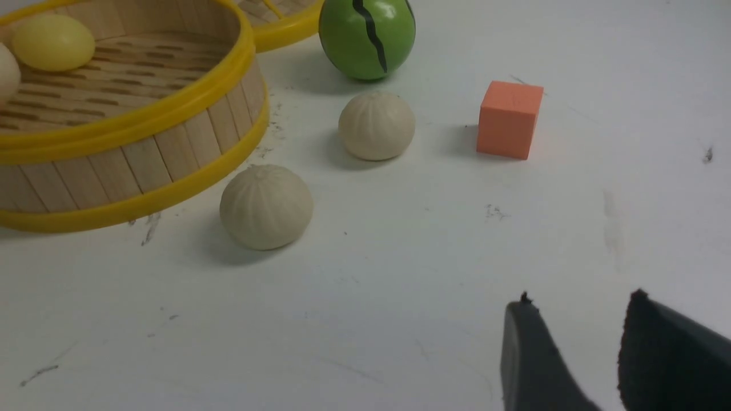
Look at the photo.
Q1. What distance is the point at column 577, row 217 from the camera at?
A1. 0.300 meters.

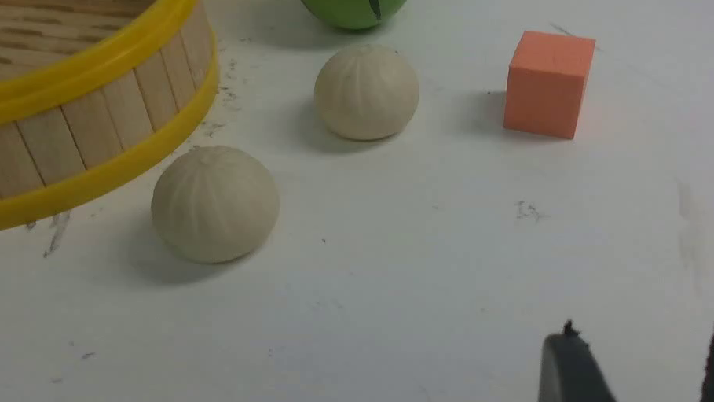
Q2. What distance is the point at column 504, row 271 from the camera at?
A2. 0.284 meters.

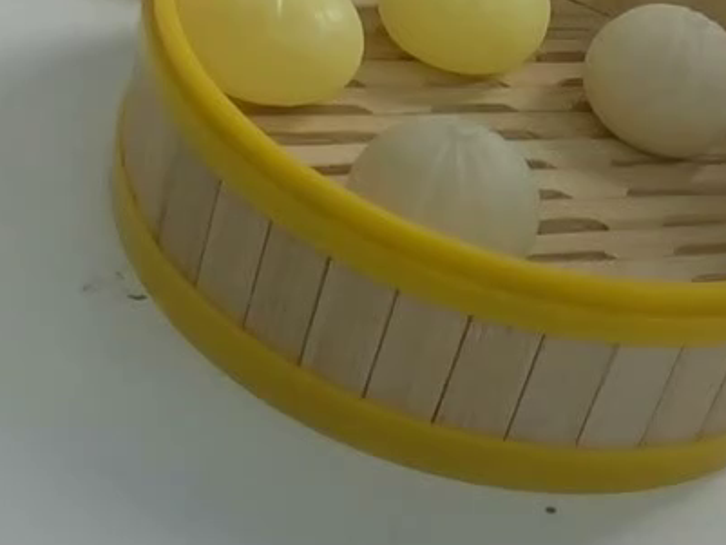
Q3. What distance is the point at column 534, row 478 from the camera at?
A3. 0.411 meters.

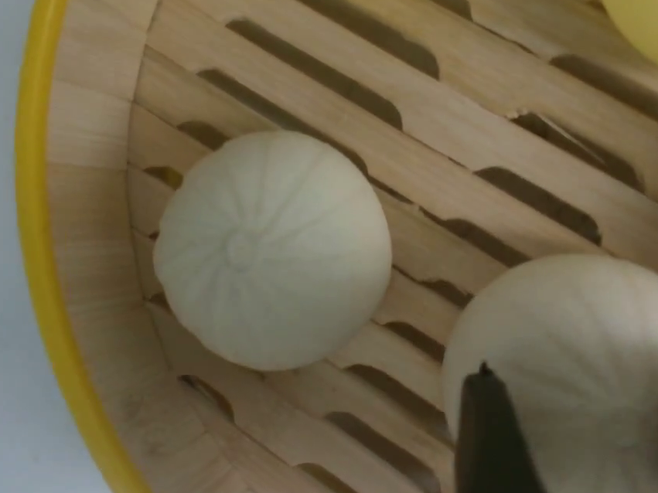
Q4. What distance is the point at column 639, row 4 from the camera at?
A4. 0.128 meters.

